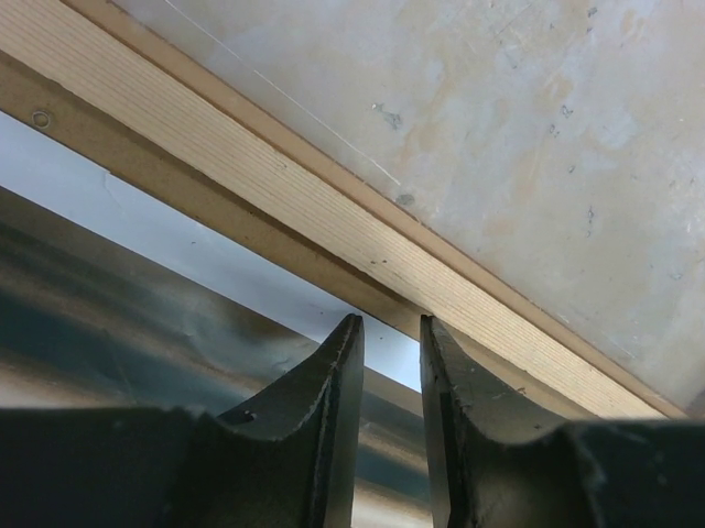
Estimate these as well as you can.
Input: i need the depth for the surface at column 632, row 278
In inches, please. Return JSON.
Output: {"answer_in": 6.9}
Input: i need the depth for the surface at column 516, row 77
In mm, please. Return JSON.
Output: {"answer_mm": 138}
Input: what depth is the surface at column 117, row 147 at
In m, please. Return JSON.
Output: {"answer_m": 0.122}
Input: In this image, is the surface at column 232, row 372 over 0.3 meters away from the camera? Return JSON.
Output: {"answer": false}
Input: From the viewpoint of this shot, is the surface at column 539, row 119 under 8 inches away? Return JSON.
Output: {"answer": true}
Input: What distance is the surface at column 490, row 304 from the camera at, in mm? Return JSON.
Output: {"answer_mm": 156}
